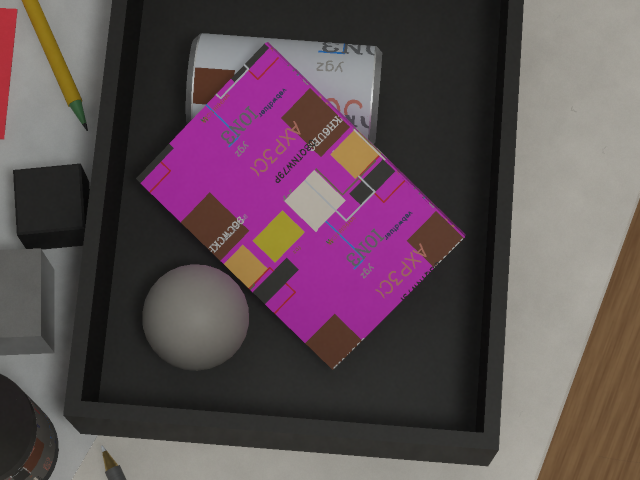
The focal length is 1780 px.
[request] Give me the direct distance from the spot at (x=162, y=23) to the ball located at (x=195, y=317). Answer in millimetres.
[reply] roughly 228 mm
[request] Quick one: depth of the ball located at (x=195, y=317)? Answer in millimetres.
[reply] roughly 1082 mm
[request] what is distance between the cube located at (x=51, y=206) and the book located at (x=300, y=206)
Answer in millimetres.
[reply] roughly 158 mm
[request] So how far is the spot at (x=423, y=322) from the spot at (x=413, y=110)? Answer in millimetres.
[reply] roughly 144 mm
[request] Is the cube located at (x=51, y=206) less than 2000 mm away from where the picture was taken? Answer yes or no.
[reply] yes
